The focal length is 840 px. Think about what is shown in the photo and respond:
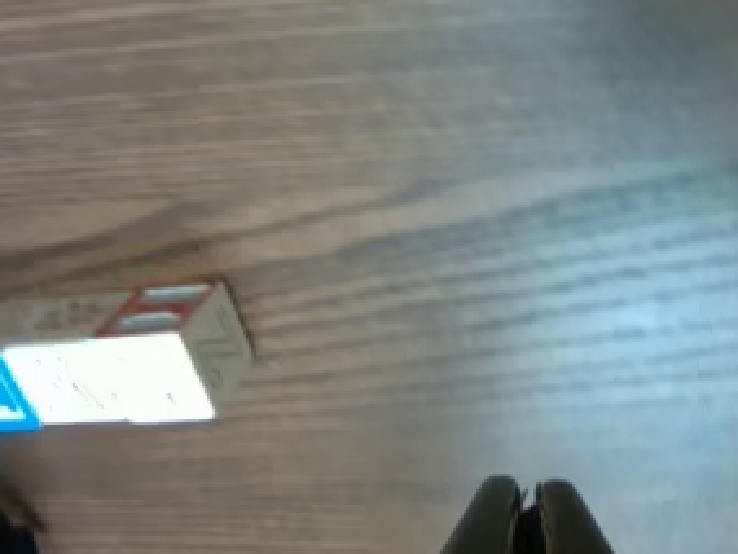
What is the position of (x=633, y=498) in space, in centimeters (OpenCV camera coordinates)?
(8.6, 7.2, 26.9)

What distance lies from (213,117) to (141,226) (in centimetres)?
4.8

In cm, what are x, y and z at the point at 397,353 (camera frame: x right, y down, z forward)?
(1.0, 2.3, 26.6)

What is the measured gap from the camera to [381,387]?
27.5cm

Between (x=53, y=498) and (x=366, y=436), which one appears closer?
(x=366, y=436)

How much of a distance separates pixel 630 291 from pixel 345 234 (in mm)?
83

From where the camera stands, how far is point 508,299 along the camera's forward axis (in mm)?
242

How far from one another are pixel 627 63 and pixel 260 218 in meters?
0.116

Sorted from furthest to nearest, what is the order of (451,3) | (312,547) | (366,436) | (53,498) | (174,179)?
(53,498) → (312,547) → (366,436) → (174,179) → (451,3)

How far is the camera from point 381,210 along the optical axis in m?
0.240

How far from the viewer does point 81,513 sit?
0.358 metres

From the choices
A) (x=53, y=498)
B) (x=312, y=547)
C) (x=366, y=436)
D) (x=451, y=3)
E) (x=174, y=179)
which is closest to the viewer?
(x=451, y=3)

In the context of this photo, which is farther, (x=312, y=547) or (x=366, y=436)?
(x=312, y=547)

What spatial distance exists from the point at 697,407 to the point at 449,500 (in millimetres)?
95

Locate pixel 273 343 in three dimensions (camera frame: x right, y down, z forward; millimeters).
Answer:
(-29, 20, 279)

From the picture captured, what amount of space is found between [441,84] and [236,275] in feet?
0.306

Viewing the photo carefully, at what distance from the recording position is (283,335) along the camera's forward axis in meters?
0.276

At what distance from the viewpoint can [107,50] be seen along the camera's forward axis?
24.0 centimetres

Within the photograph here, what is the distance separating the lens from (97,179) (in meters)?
0.265

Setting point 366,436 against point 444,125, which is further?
point 366,436

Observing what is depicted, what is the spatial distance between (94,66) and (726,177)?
6.82 inches

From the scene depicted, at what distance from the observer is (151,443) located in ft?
1.058

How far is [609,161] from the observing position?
0.689ft
